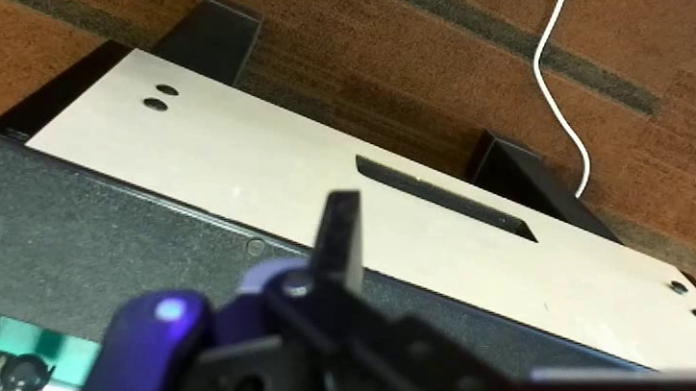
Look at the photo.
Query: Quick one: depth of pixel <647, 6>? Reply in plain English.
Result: I'd estimate 1.3m.
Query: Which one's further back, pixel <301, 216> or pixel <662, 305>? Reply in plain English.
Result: Pixel <662, 305> sits farther back.
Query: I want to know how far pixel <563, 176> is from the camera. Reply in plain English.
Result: 1.5m.
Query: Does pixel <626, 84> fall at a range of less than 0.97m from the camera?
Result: No
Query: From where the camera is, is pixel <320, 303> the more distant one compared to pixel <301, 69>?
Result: No
